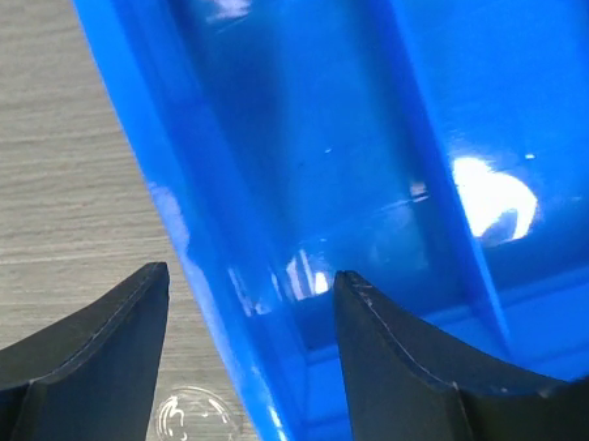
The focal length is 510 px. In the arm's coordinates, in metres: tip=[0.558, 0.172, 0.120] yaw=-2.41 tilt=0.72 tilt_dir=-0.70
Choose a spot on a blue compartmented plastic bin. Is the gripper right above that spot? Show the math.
Blue compartmented plastic bin: pixel (417, 97)
Going straight down, the gripper lands at: (276, 223)
Error right in the image ≈ 0.059 m
Error up in the image ≈ 0.058 m
Image right, in the arm's axes = (cos(yaw), sin(yaw)) = (cos(-2.41), sin(-2.41)) = (-0.744, -0.668)
Image up, in the arm's axes = (-sin(yaw), cos(yaw)) = (0.668, -0.744)
Move = error right * image right + error up * image up = 0.059 * (-0.744, -0.668) + 0.058 * (0.668, -0.744) = (-0.005, -0.083) m
Goal = tip + move = (0.558, 0.172) + (-0.005, -0.083) = (0.553, 0.089) m
Length of the move = sqrt((-0.005)^2 + (-0.083)^2) = 0.083 m
Lined up (within 0.02 m)? 0.083 >= 0.02, so no
